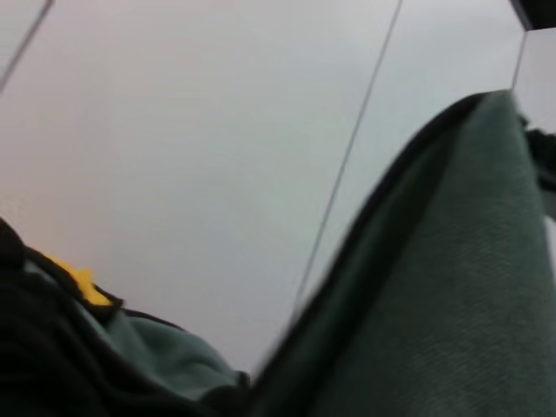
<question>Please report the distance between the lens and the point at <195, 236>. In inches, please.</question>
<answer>~20.8 in</answer>
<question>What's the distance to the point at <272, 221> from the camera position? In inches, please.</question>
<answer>~23.6 in</answer>
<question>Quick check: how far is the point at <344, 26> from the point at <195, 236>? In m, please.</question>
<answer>~0.347 m</answer>
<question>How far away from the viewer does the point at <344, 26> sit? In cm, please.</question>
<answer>~68.1 cm</answer>
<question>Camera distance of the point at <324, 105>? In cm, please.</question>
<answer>~65.7 cm</answer>
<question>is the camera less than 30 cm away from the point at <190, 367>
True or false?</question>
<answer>false</answer>
